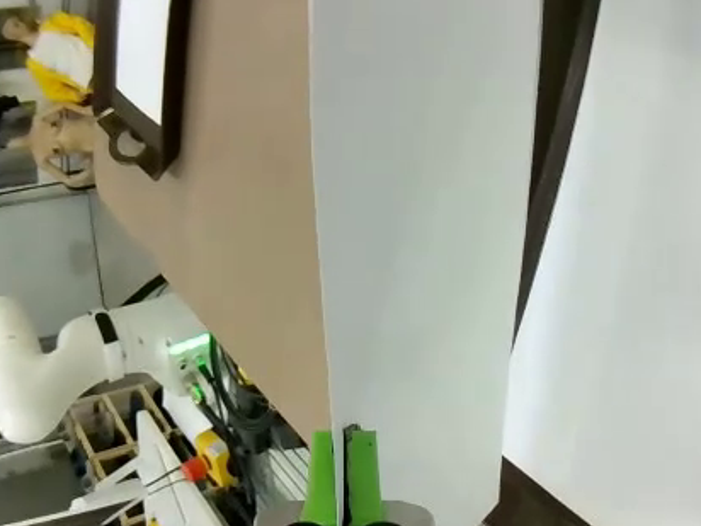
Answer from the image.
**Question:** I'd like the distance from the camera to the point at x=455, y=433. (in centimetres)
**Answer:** Roughly 19.8 cm.

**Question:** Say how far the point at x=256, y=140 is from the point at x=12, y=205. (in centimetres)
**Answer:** Roughly 438.0 cm.

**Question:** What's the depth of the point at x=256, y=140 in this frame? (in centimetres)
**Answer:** It's roughly 53.4 cm from the lens.

